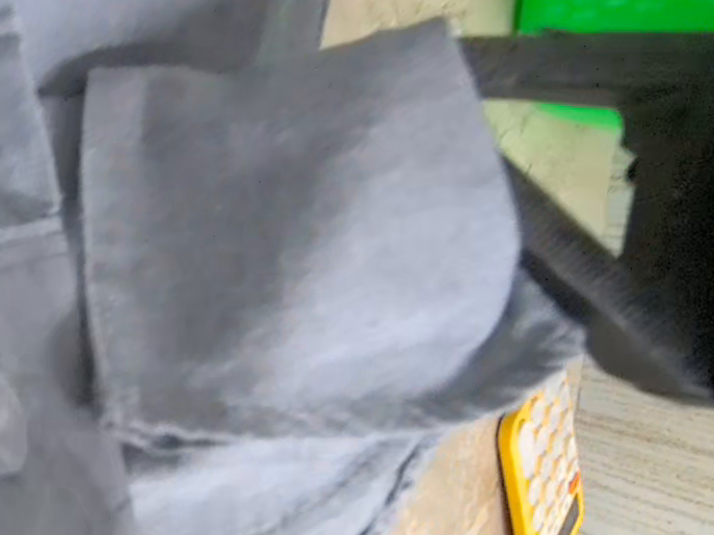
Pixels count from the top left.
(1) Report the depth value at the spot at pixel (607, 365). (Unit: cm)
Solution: 16.7 cm
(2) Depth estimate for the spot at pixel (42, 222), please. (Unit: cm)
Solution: 11.6 cm
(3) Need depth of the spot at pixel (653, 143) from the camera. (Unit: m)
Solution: 0.173 m
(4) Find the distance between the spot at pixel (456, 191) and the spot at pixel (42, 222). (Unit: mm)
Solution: 70 mm
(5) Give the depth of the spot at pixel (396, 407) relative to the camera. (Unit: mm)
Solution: 125 mm
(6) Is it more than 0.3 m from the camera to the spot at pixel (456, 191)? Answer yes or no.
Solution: No
